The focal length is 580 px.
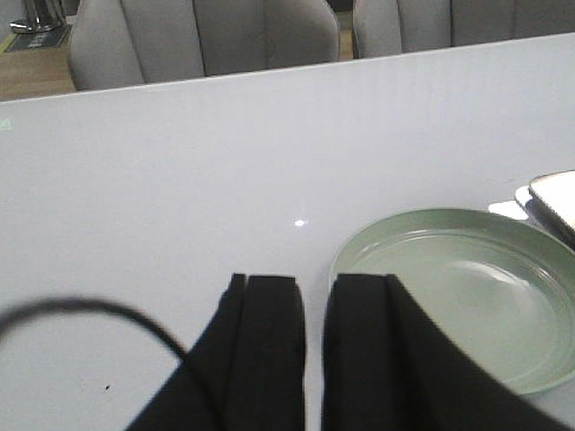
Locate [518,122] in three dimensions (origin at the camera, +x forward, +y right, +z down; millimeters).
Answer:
(694, 283, -114)

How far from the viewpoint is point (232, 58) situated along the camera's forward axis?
114.3cm

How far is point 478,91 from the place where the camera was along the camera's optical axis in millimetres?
780

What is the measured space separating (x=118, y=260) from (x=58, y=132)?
307 mm

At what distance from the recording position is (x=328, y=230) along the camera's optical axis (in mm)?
543

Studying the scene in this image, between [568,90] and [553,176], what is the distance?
1.003 ft

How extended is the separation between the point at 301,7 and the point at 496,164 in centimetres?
58.7

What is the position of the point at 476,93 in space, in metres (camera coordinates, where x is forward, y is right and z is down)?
(0.773, 0.258, -0.166)

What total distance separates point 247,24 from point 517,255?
801 millimetres

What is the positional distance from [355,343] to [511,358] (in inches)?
13.40

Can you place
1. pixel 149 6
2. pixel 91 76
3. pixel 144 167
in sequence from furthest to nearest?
pixel 149 6, pixel 91 76, pixel 144 167

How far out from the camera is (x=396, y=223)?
1.653 ft

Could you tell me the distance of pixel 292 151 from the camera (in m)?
0.678

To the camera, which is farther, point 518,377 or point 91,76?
point 91,76

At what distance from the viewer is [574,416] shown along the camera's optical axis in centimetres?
36.5

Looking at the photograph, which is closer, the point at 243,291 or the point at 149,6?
the point at 243,291

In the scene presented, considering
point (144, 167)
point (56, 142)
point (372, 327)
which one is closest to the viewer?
point (372, 327)

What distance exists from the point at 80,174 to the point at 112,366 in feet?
1.001

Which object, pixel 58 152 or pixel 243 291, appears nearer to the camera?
pixel 243 291

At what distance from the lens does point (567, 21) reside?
1.105m

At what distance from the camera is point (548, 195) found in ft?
1.619

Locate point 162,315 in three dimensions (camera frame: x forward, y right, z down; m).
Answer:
(0.469, -0.098, 0.079)

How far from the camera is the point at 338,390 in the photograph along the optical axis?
8.8 centimetres
